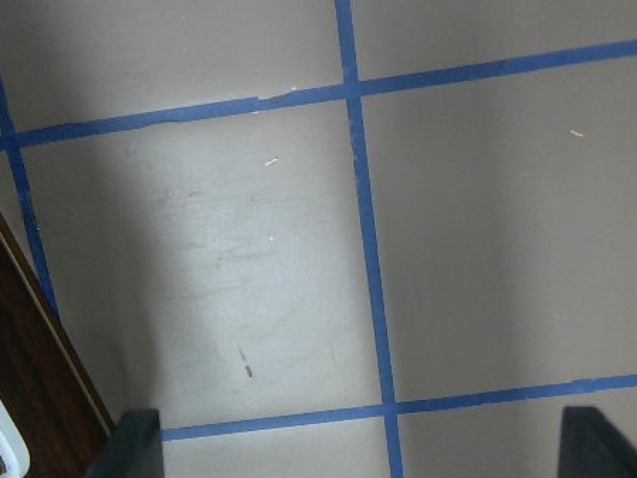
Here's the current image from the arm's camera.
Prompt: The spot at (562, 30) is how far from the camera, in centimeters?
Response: 42.9 centimeters.

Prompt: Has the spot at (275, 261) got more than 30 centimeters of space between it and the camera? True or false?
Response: True.

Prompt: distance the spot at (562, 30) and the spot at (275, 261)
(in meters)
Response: 0.241 meters.

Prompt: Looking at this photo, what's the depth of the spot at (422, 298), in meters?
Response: 0.471 meters.

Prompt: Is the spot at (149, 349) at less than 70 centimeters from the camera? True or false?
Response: True.

